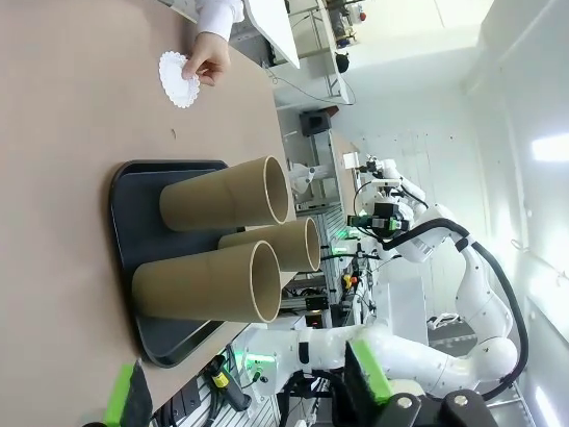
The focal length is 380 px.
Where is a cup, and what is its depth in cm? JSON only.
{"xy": [228, 283], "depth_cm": 36.3}
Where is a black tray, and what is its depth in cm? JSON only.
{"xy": [143, 239], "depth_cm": 45.7}
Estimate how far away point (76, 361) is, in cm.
33.3
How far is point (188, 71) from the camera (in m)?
0.596
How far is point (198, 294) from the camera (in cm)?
37.8
